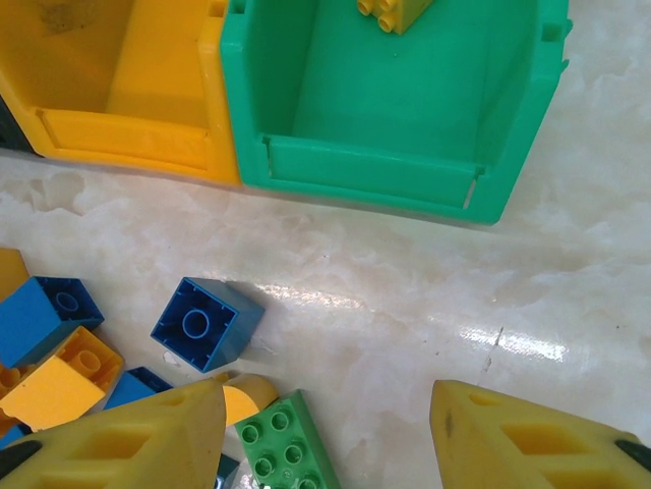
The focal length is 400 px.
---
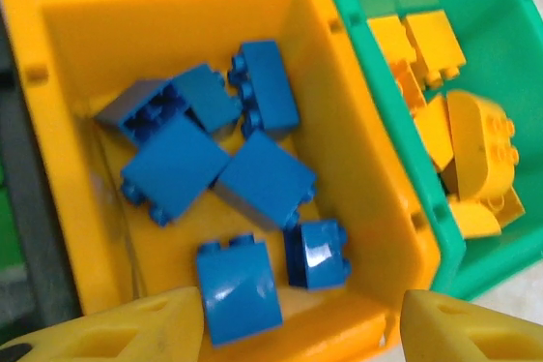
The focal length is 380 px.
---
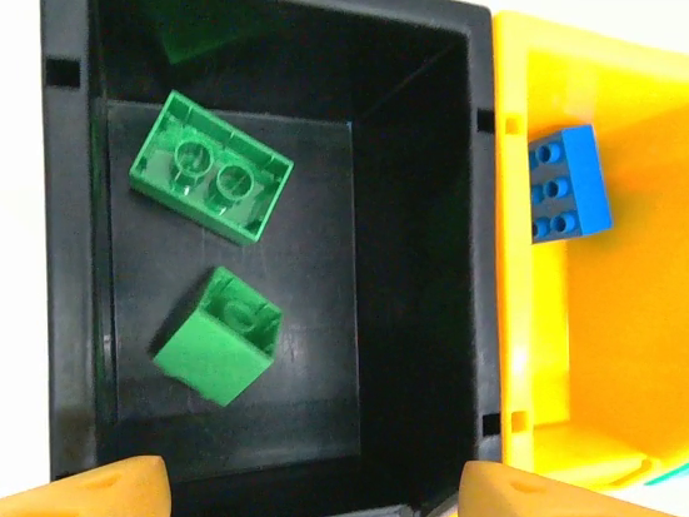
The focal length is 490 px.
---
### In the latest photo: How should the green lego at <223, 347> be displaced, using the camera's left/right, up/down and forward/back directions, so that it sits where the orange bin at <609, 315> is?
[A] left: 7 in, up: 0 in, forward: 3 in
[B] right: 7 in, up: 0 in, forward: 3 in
B

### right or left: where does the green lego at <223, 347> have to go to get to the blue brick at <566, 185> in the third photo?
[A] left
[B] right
B

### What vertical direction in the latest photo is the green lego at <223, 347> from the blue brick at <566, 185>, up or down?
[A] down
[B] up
A

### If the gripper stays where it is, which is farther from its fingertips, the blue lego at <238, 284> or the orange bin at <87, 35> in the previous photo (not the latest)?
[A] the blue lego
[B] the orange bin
B

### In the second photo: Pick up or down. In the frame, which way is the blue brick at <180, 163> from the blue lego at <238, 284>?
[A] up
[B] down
A

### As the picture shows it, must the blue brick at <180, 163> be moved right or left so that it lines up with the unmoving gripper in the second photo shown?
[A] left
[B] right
B

